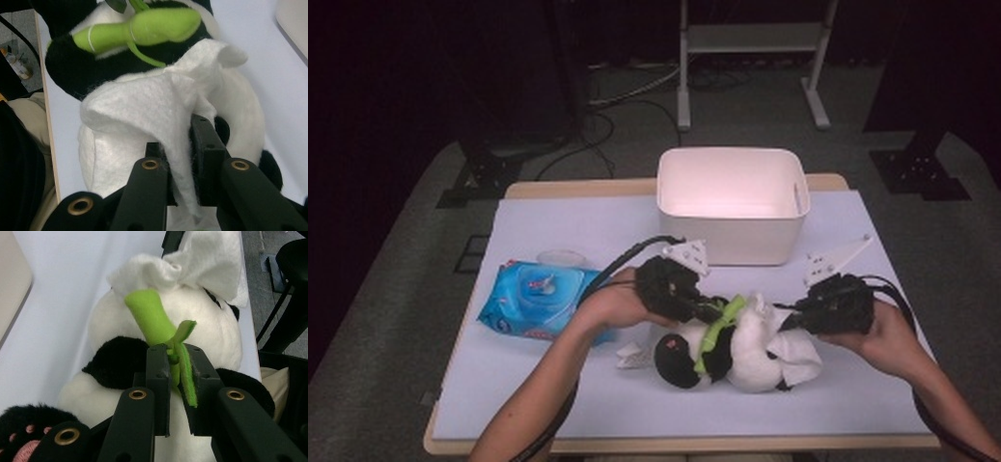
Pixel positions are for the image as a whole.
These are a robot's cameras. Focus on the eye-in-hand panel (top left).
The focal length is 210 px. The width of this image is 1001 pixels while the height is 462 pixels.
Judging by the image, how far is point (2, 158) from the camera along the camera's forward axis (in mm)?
298

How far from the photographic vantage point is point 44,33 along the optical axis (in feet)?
1.085

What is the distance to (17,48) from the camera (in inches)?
51.85

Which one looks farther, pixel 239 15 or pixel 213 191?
pixel 239 15

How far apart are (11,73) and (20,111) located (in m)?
0.213

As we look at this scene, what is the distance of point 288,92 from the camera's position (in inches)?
8.85

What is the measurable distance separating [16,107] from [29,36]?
4.010 ft

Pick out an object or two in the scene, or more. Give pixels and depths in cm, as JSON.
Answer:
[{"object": "white cloth", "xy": [150, 111], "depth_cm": 8.6}]

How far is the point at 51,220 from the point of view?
5.1 cm

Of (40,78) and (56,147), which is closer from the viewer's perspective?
(56,147)

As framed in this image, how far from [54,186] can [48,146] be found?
0.219ft

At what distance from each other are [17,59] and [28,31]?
36.5cm

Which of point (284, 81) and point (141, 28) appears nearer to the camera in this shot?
point (141, 28)

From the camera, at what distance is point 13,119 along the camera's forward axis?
35.0 cm

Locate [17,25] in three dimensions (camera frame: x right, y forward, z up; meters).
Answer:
(-0.905, 1.417, 0.600)

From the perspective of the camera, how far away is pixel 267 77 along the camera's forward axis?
237mm

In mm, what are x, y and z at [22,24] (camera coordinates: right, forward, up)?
(-873, 1416, 606)

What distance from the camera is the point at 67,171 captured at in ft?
0.740
